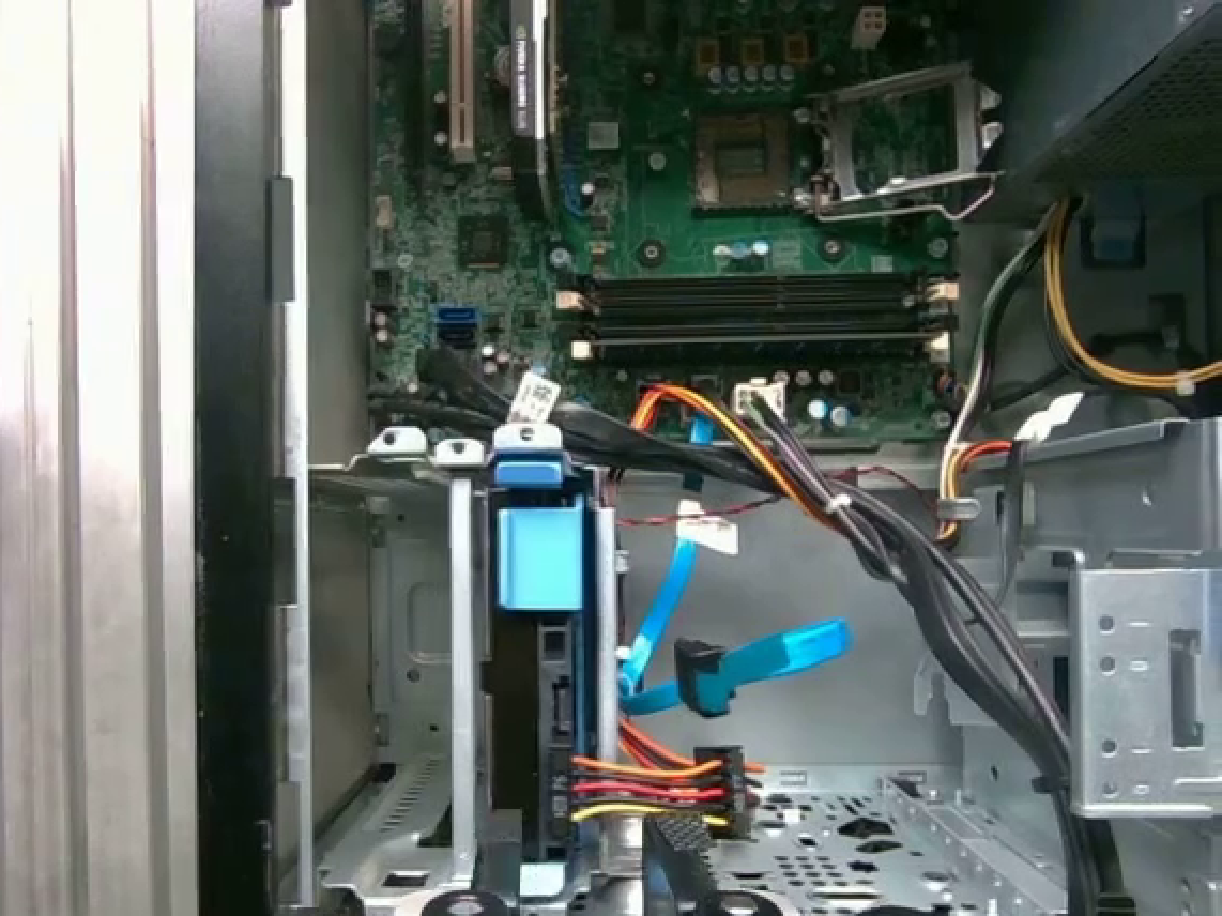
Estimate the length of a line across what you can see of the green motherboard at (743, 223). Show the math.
Real span: about 24.0 cm
Edge pixels: (375, 223), (949, 223)
Span in pixels = 949 - 375 = 574 px
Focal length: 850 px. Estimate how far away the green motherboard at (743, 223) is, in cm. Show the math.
Distance = focal length * real span / span in pixels = 850 * 24.0 / 574 = 35.5 cm
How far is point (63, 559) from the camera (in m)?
0.395
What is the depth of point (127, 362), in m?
0.395
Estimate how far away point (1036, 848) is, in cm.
29.1
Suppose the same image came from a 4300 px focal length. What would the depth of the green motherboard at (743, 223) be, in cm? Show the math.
Distance = focal length * real span / span in pixels = 4300 * 24.0 / 574 = 179.8 cm
